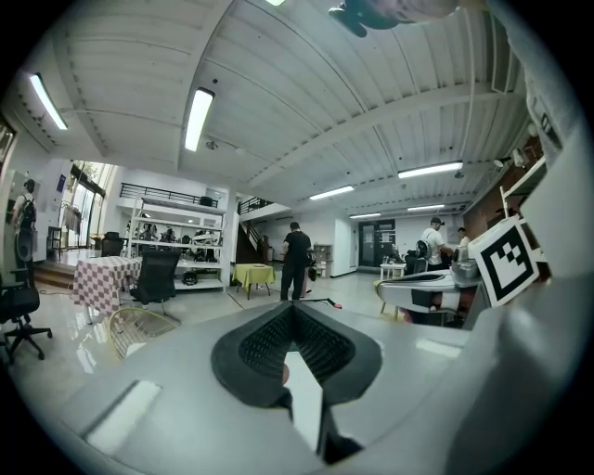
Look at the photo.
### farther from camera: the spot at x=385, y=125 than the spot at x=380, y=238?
no

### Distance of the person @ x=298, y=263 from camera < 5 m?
yes

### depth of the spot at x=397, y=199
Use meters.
4.19

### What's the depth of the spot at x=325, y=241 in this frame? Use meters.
5.55

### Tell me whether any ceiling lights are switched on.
Yes, several long ceiling lights are lit.

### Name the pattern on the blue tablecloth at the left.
The tablecloth at the left is checkered, but it is pinkish-red and white rather than blue.

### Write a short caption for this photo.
A fisheye view from a gripper shows people and tables in a bright, white-walled workspace.

